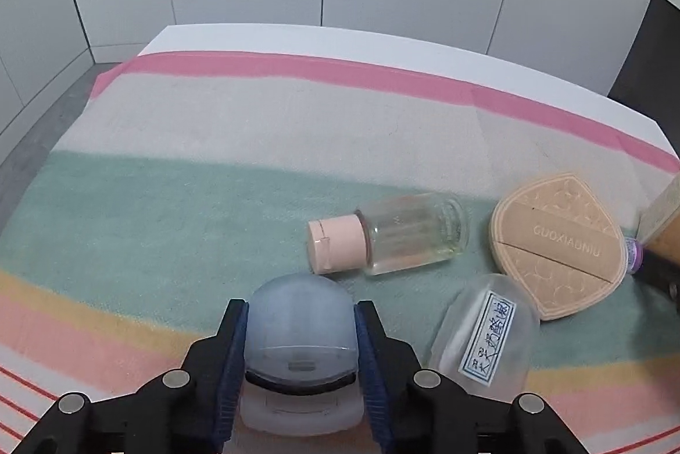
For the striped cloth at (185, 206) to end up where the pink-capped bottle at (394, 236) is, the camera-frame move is 3.4 inches right, 0.5 inches down and 1.1 inches back.
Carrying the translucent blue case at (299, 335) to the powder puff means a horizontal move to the right in the frame.
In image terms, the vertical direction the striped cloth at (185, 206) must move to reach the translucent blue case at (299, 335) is down.
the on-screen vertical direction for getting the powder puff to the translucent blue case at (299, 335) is down
